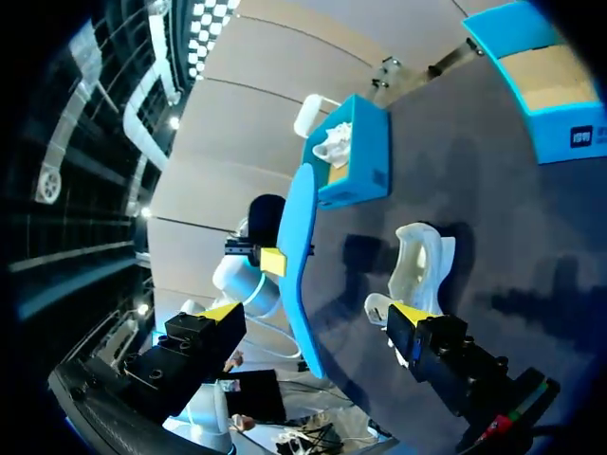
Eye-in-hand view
Prompt: distance camera the insole at (x=298, y=256)
Measure in centimetres. A rough figure will do. Number only.
Response: 18

Prompt: Measure the straight-line distance from the spot at (x=393, y=385) to the insole at (x=298, y=256). Measure in centimetres. A rough figure will do. Number only.
Response: 44

Prompt: Which sits further from the lens, the spot at (x=403, y=208) or the spot at (x=198, y=195)?
Response: spot at (x=198, y=195)

Prompt: Assess if the spot at (x=170, y=232) is at a larger distance from the camera than the spot at (x=235, y=191). Return a boolean.
Response: false

